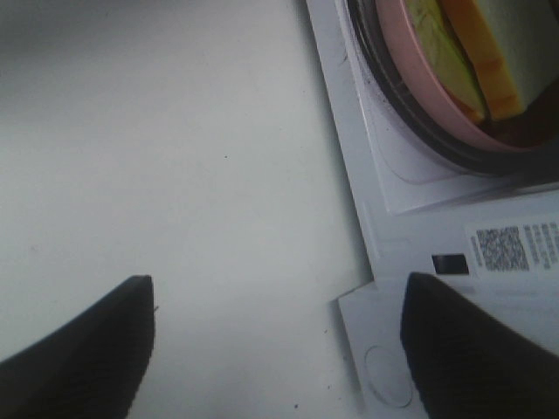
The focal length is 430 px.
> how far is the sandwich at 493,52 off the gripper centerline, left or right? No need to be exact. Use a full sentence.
Relative to the jaws, the side-to-side position of the sandwich at 493,52 is 14 cm to the right.
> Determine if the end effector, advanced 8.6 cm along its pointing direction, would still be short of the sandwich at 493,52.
yes
